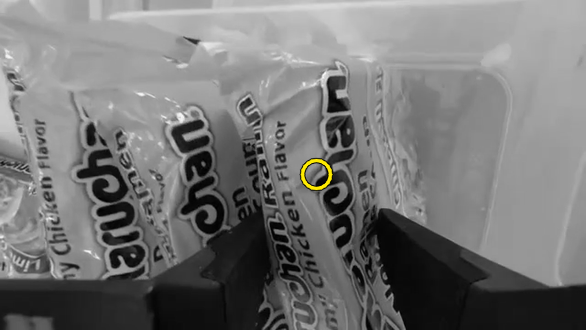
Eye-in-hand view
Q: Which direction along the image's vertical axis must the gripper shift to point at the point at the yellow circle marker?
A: up
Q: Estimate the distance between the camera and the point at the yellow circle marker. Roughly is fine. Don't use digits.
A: seventy-nine millimetres
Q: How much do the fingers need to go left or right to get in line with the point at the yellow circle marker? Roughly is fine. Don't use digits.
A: left four millimetres
